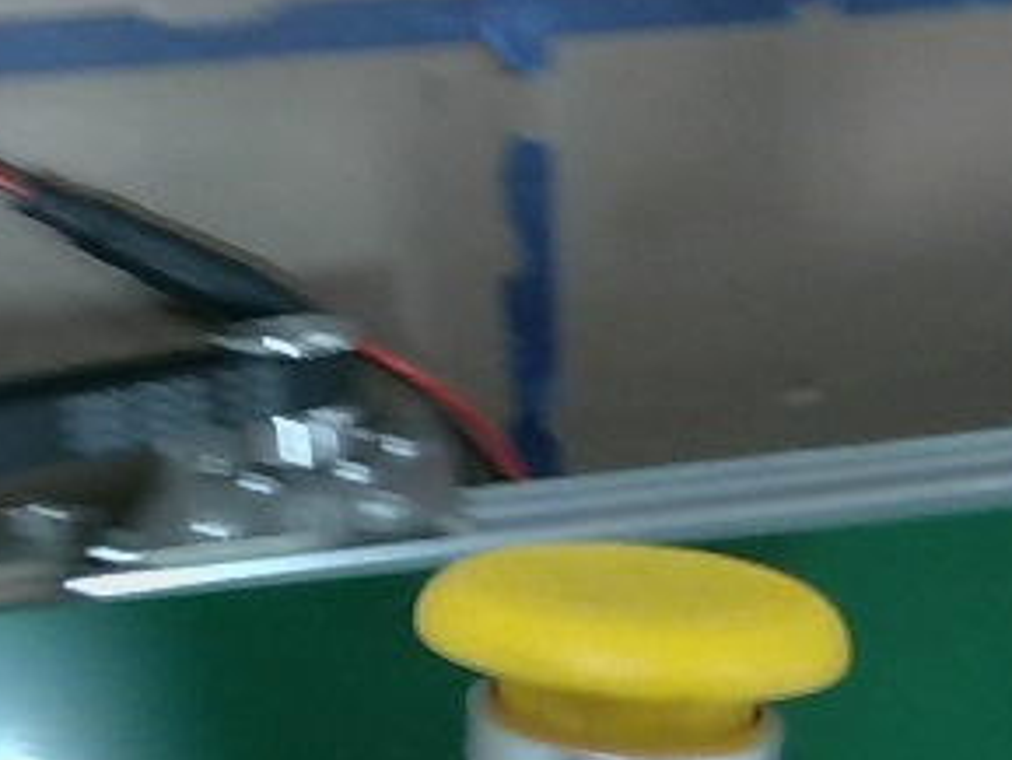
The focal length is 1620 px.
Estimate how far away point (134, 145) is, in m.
0.292
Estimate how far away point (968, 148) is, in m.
0.305
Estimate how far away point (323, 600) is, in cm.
24.5
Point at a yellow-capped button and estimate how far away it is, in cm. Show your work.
Pixel: (614, 646)
Edge pixels: (432, 647), (849, 647)
Apparent span = 849 - 432 = 417 px
Real span ≈ 3.9 cm
Distance = focal length · real span / apparent span = 1620 · 3.9 / 417 = 15.2 cm
